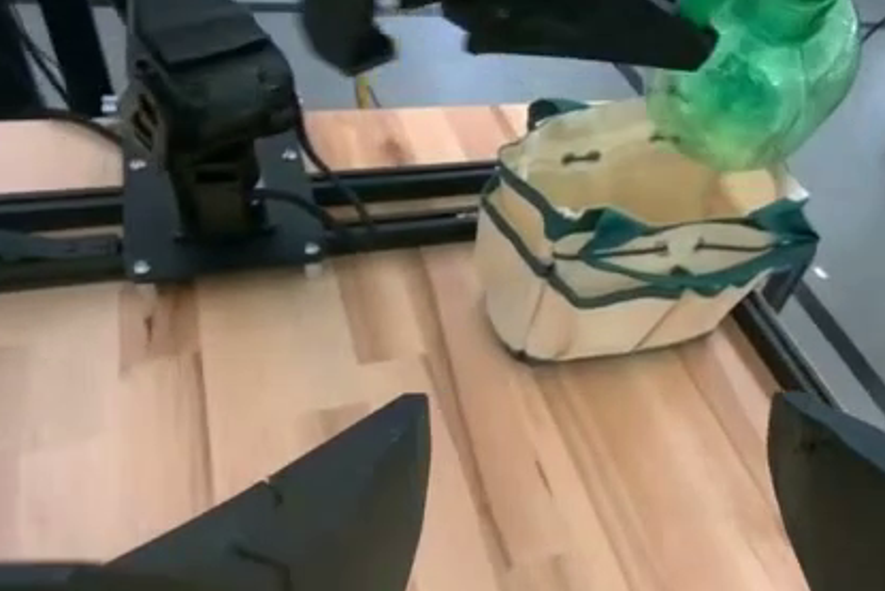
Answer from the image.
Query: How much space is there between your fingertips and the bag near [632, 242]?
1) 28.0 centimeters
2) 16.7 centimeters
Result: 1) 28.0 centimeters
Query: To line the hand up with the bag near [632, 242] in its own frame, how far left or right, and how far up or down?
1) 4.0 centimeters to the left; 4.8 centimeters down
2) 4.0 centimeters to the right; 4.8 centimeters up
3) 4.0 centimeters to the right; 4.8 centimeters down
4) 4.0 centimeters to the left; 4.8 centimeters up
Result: 3) 4.0 centimeters to the right; 4.8 centimeters down
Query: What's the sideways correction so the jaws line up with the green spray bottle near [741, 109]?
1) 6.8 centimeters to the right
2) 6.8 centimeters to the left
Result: 1) 6.8 centimeters to the right
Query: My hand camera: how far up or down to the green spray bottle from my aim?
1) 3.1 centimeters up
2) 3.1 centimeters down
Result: 1) 3.1 centimeters up
